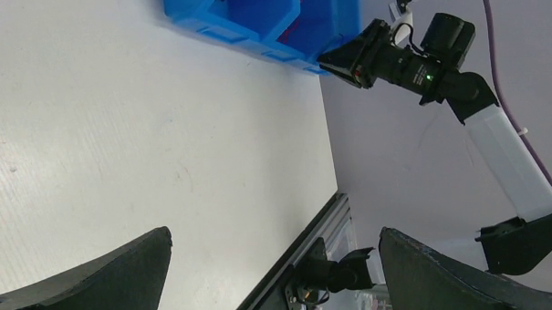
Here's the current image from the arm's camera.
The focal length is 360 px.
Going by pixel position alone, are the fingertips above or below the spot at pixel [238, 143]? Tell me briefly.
The fingertips appear below the spot at pixel [238, 143] in the image.

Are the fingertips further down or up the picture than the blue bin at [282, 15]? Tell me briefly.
The fingertips are further down in the picture.

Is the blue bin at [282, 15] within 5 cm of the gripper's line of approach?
no

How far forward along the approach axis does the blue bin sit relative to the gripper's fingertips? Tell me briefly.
Around 41.9 cm to go.

